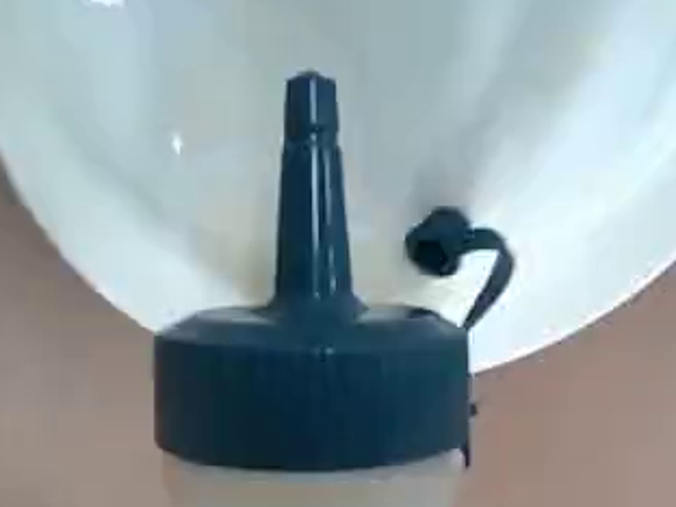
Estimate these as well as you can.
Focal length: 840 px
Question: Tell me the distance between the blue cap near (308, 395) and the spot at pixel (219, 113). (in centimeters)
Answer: My estimate is 10.8 cm.

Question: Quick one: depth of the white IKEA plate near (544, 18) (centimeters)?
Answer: Estimated at 19.6 cm.

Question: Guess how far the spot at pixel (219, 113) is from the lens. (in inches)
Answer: It's about 7.7 in away.

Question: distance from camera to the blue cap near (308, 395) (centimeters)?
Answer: Estimated at 10.1 cm.

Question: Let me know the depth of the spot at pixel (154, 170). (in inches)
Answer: 7.8 in from the camera.

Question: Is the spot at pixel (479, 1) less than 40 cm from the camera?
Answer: Yes

